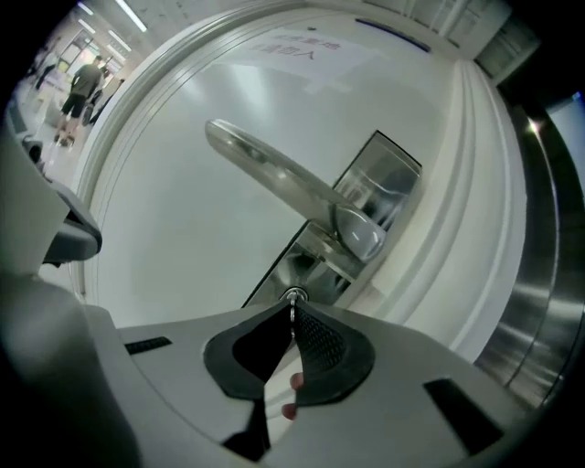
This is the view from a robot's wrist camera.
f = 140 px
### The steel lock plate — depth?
12.2 cm

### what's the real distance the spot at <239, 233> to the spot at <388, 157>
18.4 cm

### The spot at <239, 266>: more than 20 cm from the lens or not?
no

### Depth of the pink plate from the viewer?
no pink plate in view

